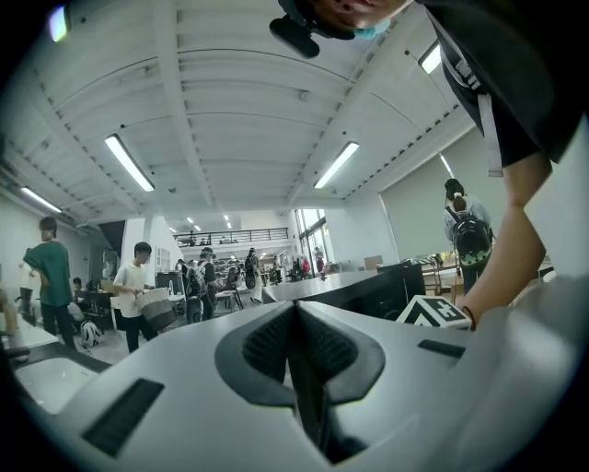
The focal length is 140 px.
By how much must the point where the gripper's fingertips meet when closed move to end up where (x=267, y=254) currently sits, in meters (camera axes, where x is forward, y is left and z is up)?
(4.627, 0.988, -0.639)

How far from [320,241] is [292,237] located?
1069 millimetres

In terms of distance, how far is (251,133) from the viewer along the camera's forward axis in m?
1.696

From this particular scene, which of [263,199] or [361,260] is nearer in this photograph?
[263,199]

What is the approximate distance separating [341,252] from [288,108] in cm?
438.1

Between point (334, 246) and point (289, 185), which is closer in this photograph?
point (289, 185)

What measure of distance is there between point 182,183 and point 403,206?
501.1 centimetres

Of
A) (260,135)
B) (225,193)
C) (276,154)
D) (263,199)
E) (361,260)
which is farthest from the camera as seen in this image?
(361,260)

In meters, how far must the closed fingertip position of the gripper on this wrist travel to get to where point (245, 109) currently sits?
2.113

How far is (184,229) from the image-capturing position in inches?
169.16

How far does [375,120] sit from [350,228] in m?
3.178

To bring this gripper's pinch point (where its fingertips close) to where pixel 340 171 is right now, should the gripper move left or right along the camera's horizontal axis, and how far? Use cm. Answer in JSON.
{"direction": "right", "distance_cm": 103.1}

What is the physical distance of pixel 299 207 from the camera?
12.648 ft

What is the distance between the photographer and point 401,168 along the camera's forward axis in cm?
263.5

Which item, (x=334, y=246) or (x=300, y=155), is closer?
(x=300, y=155)

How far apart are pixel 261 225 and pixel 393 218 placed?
407.2cm

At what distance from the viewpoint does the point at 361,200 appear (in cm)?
387.8

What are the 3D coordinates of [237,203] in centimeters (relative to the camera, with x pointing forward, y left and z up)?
(328.7, 144.4, 79.5)

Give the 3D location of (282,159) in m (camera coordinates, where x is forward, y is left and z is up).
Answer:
(2.364, 0.248, 1.378)

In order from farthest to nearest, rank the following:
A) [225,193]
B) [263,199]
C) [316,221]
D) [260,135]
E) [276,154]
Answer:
[316,221]
[263,199]
[225,193]
[276,154]
[260,135]

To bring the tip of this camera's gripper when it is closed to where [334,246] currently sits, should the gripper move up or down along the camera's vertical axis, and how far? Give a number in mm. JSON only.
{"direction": "down", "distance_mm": 376}

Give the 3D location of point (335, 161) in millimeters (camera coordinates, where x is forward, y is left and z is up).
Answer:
(2136, -670, 1233)

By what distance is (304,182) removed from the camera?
295.6 cm

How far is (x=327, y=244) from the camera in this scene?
5.052 metres

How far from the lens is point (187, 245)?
440.4 centimetres

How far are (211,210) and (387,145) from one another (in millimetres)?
4163

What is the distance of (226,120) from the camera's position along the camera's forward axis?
55.03 inches
